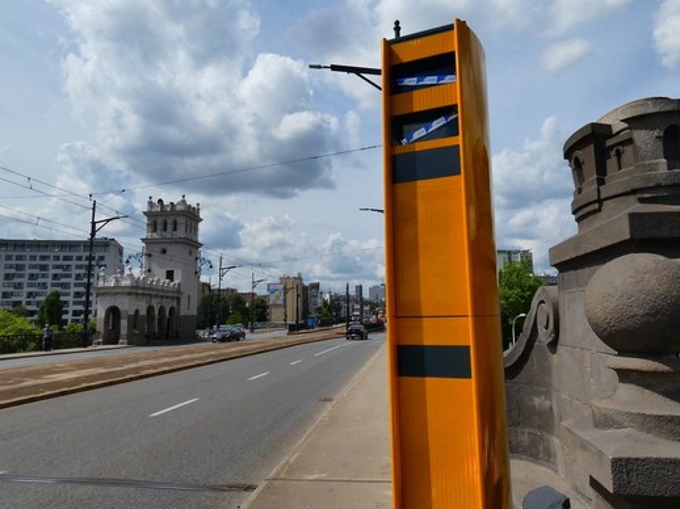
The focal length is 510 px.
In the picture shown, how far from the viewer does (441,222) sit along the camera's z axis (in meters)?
2.50

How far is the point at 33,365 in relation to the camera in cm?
2202

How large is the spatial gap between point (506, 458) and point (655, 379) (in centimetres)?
93

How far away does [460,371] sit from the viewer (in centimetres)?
241

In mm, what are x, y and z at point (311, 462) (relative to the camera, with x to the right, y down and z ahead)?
(-367, 2701, 6691)

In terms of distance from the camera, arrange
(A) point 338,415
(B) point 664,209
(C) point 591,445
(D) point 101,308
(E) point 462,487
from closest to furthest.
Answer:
(C) point 591,445
(E) point 462,487
(B) point 664,209
(A) point 338,415
(D) point 101,308

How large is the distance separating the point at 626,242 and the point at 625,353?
6.95ft

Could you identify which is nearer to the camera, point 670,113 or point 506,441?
point 506,441

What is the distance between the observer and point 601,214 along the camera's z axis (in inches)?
185

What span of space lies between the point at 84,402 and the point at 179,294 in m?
48.8

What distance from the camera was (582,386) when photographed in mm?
4460

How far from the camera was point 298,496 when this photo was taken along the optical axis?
17.5 feet

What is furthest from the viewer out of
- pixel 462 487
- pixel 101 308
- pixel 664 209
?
pixel 101 308

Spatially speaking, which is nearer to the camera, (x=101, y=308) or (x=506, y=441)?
(x=506, y=441)

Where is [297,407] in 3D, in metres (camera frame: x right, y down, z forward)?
(-0.97, 3.47, 11.66)

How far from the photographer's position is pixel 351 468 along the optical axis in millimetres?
6394

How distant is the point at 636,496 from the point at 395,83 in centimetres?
213

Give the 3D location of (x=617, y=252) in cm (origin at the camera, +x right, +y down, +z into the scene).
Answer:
(217, -2, 399)

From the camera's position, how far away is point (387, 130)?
2.71m

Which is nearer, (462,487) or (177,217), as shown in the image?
(462,487)

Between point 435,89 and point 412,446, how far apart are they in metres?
1.79

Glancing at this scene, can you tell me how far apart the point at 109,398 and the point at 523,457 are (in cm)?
1045

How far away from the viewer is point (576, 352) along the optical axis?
15.1 feet
